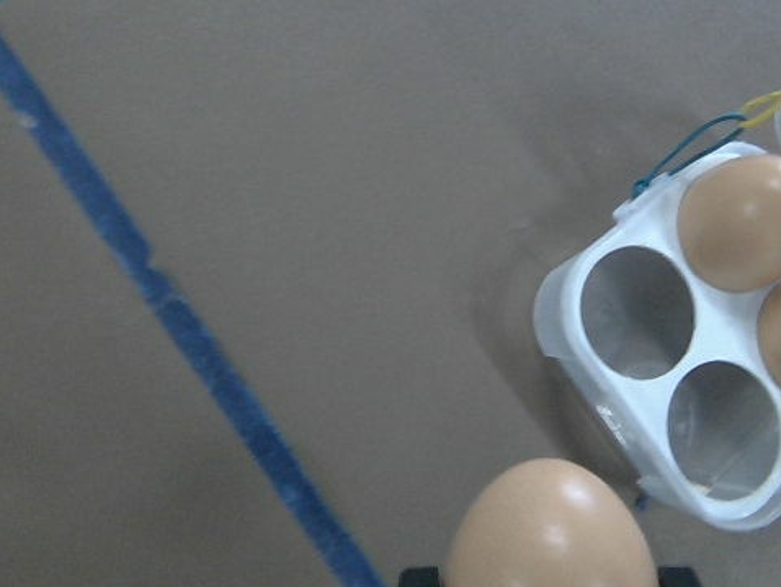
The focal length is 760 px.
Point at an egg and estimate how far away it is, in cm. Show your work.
Position in the image: (548, 527)
Edges: (461, 524), (636, 524)
Apparent size = 636 - 461 = 175 px
Real size: about 3.6 cm
Depth = focal length * real size / apparent size = 760 * 3.6 / 175 = 15.6 cm
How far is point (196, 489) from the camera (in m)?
0.220
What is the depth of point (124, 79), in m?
0.242
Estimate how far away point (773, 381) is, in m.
0.251
